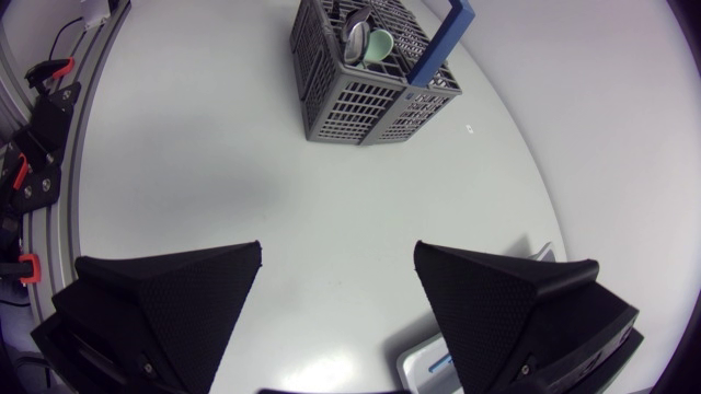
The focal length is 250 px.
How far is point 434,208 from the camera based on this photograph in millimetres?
316

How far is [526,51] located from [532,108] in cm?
16.0

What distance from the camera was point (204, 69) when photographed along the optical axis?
0.27m

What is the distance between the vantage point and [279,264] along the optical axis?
22.3 centimetres

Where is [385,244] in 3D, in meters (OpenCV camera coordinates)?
(0.050, 0.067, 0.270)

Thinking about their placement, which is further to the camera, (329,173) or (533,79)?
(533,79)

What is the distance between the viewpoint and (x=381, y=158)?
1.035 feet

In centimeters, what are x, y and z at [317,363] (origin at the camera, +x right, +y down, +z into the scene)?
(-2.2, 17.3, 19.4)

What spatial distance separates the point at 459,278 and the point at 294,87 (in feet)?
1.01

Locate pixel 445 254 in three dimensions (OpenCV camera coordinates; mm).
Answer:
(35, 23, 75)

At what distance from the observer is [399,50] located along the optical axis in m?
0.22

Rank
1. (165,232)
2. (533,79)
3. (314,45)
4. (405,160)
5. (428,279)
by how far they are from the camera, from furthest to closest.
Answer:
(533,79), (405,160), (314,45), (165,232), (428,279)

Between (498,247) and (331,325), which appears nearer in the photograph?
(331,325)

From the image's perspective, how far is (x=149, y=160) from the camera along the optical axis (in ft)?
0.68

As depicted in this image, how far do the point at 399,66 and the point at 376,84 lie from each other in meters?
0.04

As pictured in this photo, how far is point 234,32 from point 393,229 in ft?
1.23

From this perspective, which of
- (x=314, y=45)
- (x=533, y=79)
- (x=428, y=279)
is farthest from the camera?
(x=533, y=79)

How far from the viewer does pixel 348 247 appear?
0.832ft

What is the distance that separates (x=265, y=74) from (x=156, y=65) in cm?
16.8

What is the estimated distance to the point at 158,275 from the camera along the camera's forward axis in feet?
0.14

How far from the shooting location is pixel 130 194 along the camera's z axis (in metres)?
0.19

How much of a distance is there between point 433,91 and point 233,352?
0.31 m

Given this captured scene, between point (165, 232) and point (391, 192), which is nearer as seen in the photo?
point (165, 232)
